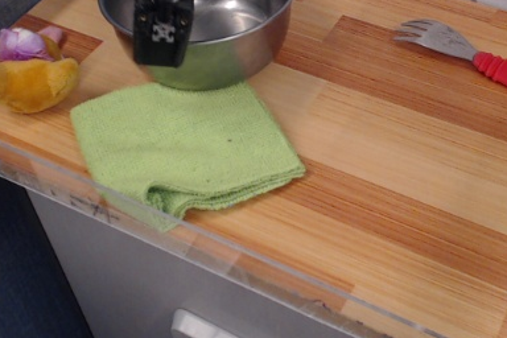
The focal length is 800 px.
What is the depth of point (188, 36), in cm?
40.6
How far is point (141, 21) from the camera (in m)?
0.394
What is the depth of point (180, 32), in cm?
40.3
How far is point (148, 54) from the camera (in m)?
0.423
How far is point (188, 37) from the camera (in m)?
0.407
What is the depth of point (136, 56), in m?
0.415
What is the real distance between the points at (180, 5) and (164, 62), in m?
0.047
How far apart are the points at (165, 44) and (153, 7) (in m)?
0.035
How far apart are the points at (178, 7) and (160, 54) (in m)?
0.042
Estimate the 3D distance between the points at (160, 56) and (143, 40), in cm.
1.4
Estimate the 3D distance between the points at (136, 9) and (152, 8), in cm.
0.8
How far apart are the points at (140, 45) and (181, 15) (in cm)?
3.1
